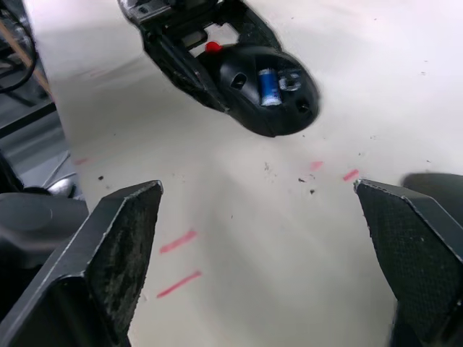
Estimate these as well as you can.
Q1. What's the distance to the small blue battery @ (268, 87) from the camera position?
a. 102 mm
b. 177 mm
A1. b

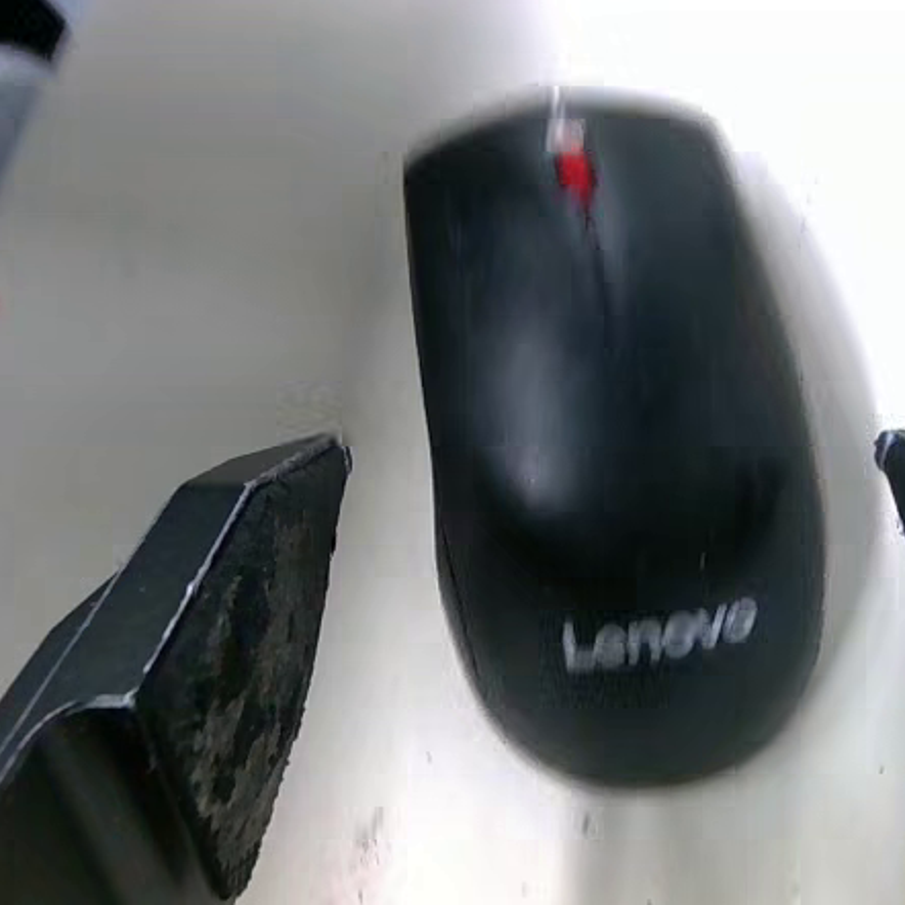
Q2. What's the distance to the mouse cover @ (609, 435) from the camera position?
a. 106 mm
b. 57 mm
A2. a

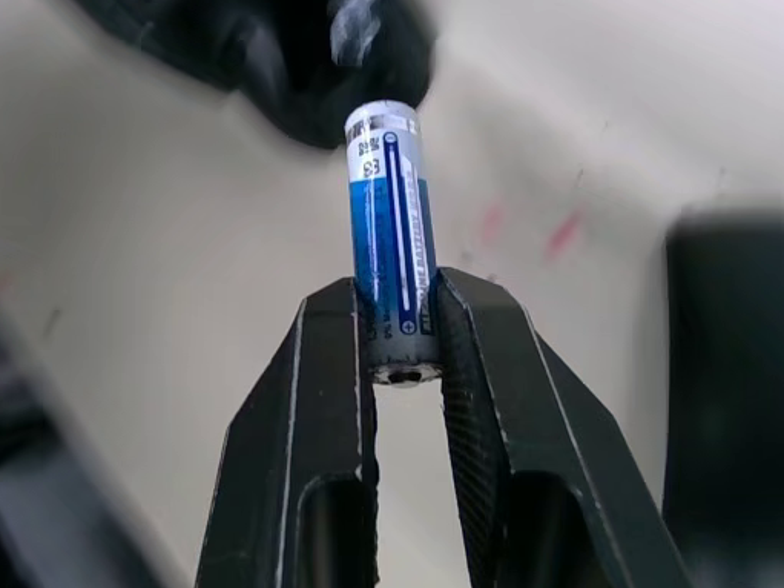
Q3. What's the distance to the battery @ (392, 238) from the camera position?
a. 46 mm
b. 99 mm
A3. b

